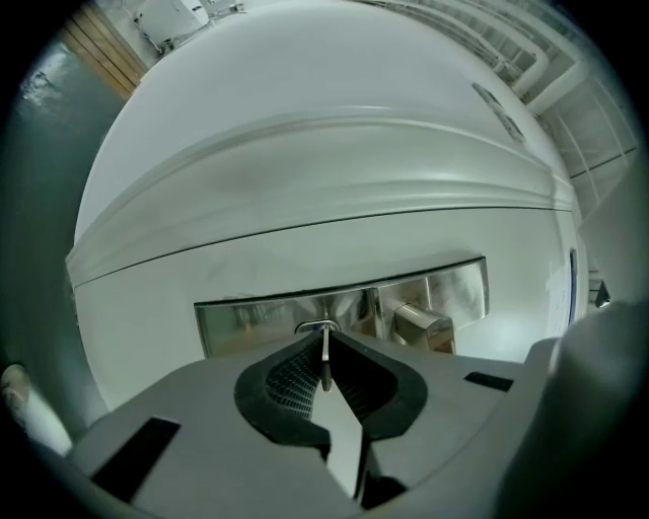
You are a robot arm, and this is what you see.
depth from camera for the plate at pixel 254,314
A: 7 cm
B: 12 cm
=> B
how far point 210,191 from the keyhole at pixel 316,327
A: 2 cm
B: 16 cm
C: 4 cm
D: 8 cm
=> B
How far apart, point to point, are the plate at pixel 254,314 and the handle stub at pixel 420,322?
A: 6 cm
B: 9 cm
C: 18 cm
D: 12 cm
=> D
Which is more close to camera, the keyhole at pixel 316,327 or the handle stub at pixel 420,322?
A: the handle stub
B: the keyhole
=> A
What's the distance from my viewpoint to the thin key at pixel 326,364?
A: 10 cm
B: 14 cm
=> A
What depth would a depth sensor at the camera report for point 378,146?
A: 25 cm
B: 12 cm
C: 6 cm
=> B
Checking: how far is point 210,191 from my camera right now?
A: 12 cm
B: 19 cm
=> A
What's the z-distance of point 189,252 from the camera?
A: 7 cm
B: 2 cm
C: 12 cm
D: 4 cm
=> C
